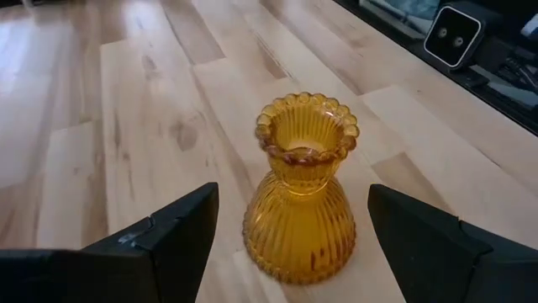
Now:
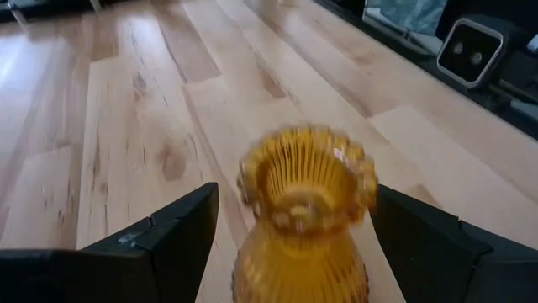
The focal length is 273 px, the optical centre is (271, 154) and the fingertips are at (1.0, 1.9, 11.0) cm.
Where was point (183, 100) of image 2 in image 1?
[191, 80]
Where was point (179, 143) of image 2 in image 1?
[190, 118]
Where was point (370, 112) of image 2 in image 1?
[362, 90]
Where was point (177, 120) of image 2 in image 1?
[187, 98]
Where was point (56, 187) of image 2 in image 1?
[83, 156]
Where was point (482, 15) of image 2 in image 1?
[464, 2]
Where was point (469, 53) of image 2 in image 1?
[452, 37]
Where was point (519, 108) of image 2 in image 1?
[496, 88]
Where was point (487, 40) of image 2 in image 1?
[468, 25]
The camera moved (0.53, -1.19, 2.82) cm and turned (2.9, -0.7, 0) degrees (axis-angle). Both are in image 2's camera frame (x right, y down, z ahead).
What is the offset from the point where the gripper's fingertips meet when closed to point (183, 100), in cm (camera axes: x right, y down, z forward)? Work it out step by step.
In image 1: (191, 80)
Lens distortion: small
With the camera's turn undone = (191, 80) rotated by (-2.9, 0.7, 0) degrees = (196, 95)
Parallax in x = 196 - 183 = 13 px
Pixels from centre = 196 - 271 = -75 px
Depth = (focal length * move right - pixels from centre * move ahead) / parallax = (273 * 0.53 - (-75) * 2.82) / 13 = (144.69 - (-211.5)) / 13 = 356.19 / 13 = 27.4 cm
Right of the camera = (x - centre x) * depth / focal length = (183 - 271) * 27.4 / 273 = -8.8 cm
Down from the camera = (y - centre y) * depth / focal length = (100 - 154) * 27.4 / 273 = -5.4 cm
From the fingertips = (right, down, depth) - fingertips = (-8.8, -5.4, 27.4) - (1.0, 1.9, 11.0) = (-9.8, -7.3, 16.4) cm
Would the fingertips close on that exact spot? no
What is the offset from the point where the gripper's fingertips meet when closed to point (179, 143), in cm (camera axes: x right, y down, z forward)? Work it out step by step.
In image 1: (190, 118)
Lens distortion: small
With the camera's turn undone = (190, 118) rotated by (-2.9, 0.7, 0) degrees = (194, 132)
Parallax in x = 194 - 179 = 15 px
Pixels from centre = 194 - 271 = -77 px
Depth = (focal length * move right - pixels from centre * move ahead) / parallax = (273 * 0.53 - (-77) * 2.82) / 15 = (144.69 - (-217.14)) / 15 = 361.83 / 15 = 24.1 cm
Right of the camera = (x - centre x) * depth / focal length = (179 - 271) * 24.1 / 273 = -8.1 cm
Down from the camera = (y - centre y) * depth / focal length = (143 - 154) * 24.1 / 273 = -1.0 cm
From the fingertips = (right, down, depth) - fingertips = (-8.1, -1.0, 24.1) - (1.0, 1.9, 11.0) = (-9.1, -2.9, 13.1) cm
Would the fingertips close on that exact spot? no
